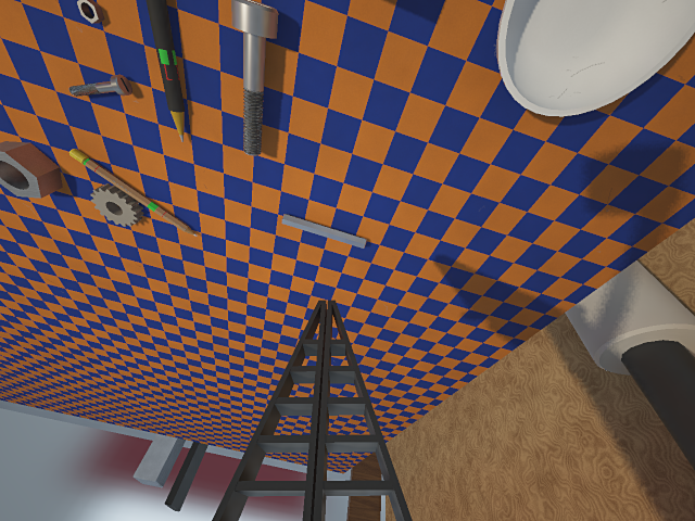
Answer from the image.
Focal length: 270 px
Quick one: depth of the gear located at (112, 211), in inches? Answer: 9.7
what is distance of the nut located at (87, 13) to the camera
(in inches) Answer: 6.2
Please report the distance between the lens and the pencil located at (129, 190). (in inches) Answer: 9.1
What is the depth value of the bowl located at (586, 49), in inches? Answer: 5.6
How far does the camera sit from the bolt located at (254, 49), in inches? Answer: 5.8
